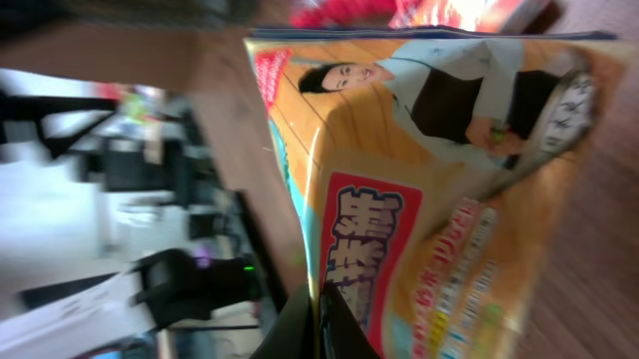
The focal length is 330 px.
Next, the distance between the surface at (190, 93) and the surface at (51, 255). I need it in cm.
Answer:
around 248.4 centimetres
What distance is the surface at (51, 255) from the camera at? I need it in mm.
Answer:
around 2435 millimetres
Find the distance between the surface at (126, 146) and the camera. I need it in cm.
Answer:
around 226.3 centimetres
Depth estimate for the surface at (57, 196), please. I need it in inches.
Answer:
around 95.0 inches
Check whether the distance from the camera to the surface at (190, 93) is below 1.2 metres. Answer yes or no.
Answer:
yes
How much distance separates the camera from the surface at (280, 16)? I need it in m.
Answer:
around 0.403 metres
